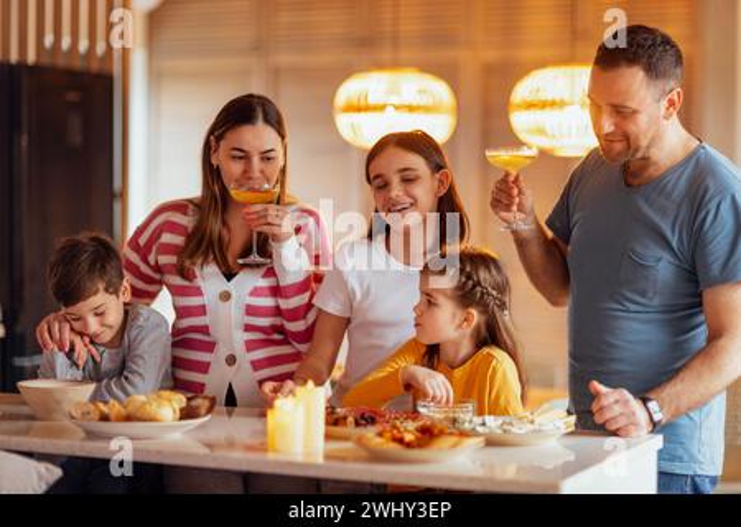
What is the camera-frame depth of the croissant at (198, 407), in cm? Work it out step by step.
Edges: (181, 408), (214, 408)
Real span across the line of sight ≈ 6.7 cm
Span in the image = 214 − 181 = 33 px
Focal length ≈ 1300 px
Depth = focal length × real span / span in the image = 1300 × 6.7 / 33 = 263.9 cm
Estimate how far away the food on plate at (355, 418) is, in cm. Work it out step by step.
Edges: (325, 413), (383, 419)
Real span across the line of sight ≈ 11.8 cm
Span in the image = √((383 − 325)² + (419 − 413)²) = 58 px
Depth = focal length × real span / span in the image = 1300 × 11.8 / 58 = 264.5 cm
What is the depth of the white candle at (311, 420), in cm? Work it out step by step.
Edges: (311, 382), (307, 456)
Real span across the line of sight ≈ 13.8 cm
Span in the image = √((311 − 307)² + (456 − 382)²) = 74 px
Depth = focal length × real span / span in the image = 1300 × 13.8 / 74 = 242.4 cm
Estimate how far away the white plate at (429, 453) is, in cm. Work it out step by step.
Edges: (355, 443), (482, 447)
Real span across the line of sight ≈ 22.2 cm
Span in the image = √((482 − 355)² + (447 − 443)²) = 127 px
Depth = focal length × real span / span in the image = 1300 × 22.2 / 127 = 227.2 cm
